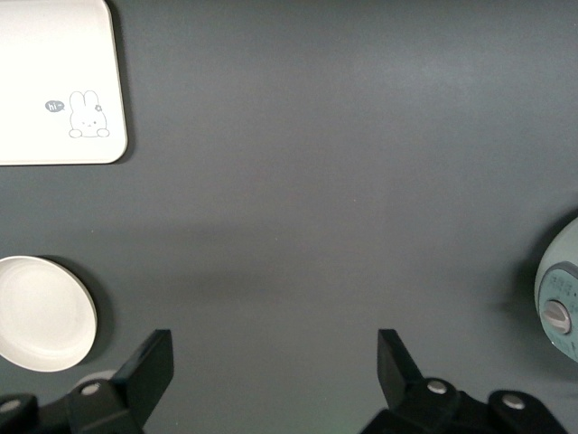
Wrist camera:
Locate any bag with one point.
not visible
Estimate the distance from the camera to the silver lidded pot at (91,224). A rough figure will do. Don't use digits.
not in view
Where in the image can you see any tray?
(58,80)
